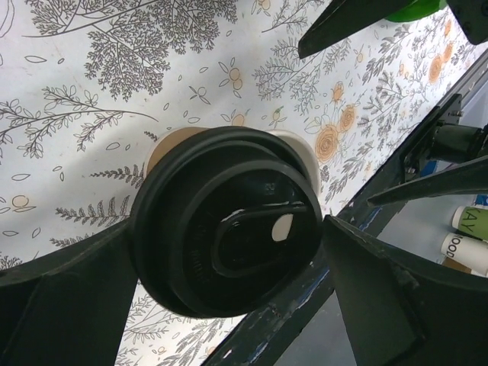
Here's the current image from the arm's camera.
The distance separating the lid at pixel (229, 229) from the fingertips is 3.5 centimeters.
